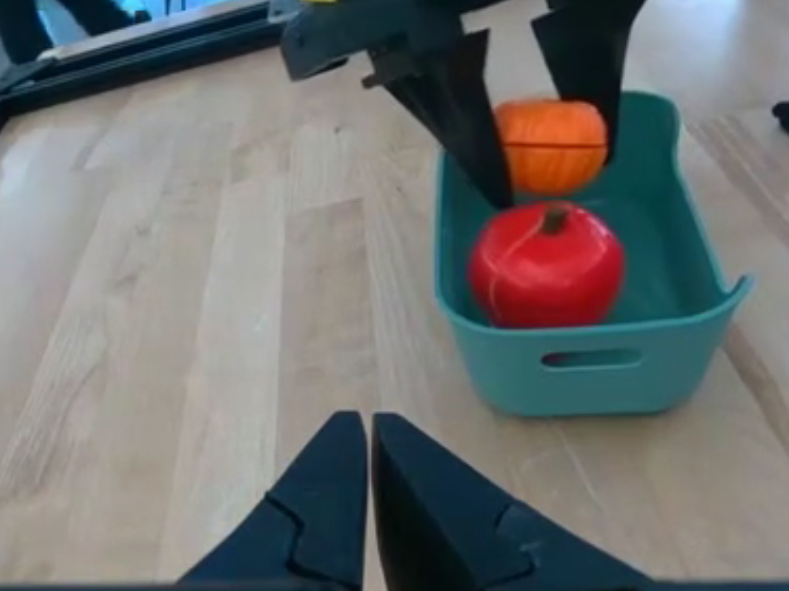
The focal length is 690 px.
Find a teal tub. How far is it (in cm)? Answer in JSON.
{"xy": [621, 366], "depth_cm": 23.0}
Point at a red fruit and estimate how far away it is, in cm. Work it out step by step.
Pixel: (545, 267)
Endpoints: (469, 264), (623, 264)
Apparent size = 623 - 469 = 154 px
Actual size: about 5.6 cm
Depth = focal length * actual size / apparent size = 690 * 5.6 / 154 = 25.1 cm
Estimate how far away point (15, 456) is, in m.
0.326
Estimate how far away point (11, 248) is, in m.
0.471
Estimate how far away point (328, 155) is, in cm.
45.1
